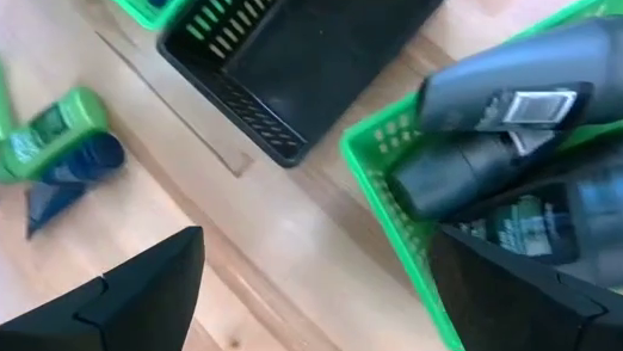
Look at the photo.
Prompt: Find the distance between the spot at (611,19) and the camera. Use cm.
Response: 16.0 cm

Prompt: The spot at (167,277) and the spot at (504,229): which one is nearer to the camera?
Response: the spot at (167,277)

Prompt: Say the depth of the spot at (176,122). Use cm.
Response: 27.1 cm

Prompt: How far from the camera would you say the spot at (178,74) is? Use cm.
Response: 27.4 cm

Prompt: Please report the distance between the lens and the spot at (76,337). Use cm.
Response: 5.0 cm

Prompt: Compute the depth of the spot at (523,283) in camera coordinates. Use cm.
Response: 7.4 cm

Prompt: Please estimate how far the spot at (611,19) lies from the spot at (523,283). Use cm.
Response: 14.2 cm

